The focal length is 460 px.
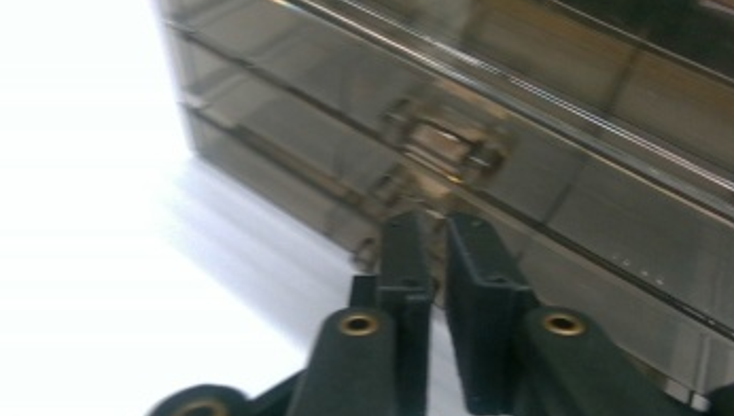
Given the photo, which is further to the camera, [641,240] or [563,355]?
[641,240]

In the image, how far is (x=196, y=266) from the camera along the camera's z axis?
19.0 cm

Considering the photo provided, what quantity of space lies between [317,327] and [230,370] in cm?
3.5

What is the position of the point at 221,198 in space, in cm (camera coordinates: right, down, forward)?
(-6.6, -0.4, 21.2)

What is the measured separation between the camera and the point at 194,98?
0.639ft

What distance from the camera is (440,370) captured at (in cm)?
17.3

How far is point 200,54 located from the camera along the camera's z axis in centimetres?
17.4

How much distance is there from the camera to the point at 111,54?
264 mm

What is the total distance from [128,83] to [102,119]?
29 millimetres

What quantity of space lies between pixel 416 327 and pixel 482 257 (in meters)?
0.02

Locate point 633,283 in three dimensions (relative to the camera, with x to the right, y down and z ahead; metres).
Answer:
(0.076, 0.022, 0.128)

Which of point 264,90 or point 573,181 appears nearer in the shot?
point 573,181

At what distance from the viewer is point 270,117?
0.570ft

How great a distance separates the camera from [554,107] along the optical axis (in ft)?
0.37

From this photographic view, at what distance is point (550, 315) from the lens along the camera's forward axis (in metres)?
0.07

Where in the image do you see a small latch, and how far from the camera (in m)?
(450,145), 0.126 m

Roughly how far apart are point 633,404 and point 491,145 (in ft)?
0.27

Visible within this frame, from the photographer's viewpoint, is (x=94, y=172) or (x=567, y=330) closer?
(x=567, y=330)
